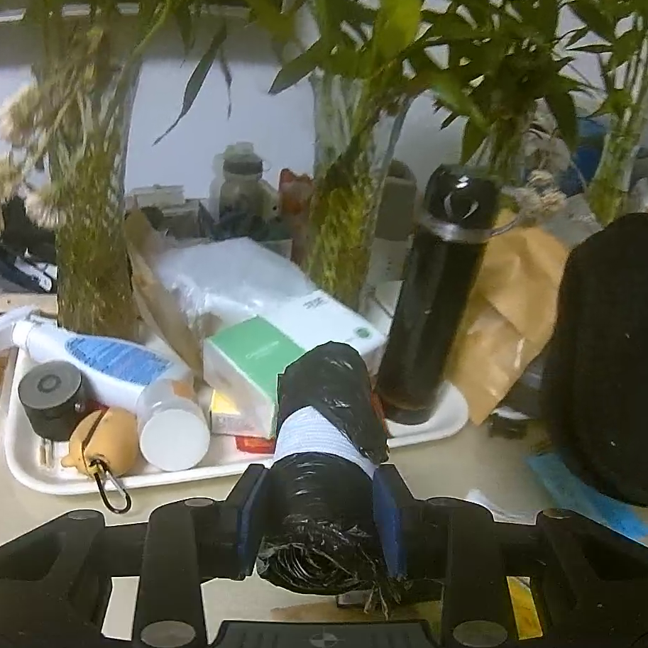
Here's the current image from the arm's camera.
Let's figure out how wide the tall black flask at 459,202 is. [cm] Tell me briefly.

5.7 cm, roughly.

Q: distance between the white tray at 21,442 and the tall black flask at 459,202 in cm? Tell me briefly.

~39.5 cm

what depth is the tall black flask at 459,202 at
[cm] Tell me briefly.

38.1 cm from the camera.

